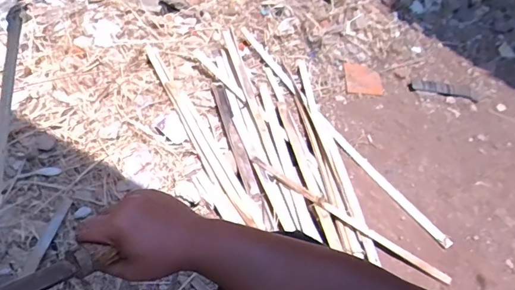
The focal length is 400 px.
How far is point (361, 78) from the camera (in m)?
1.41
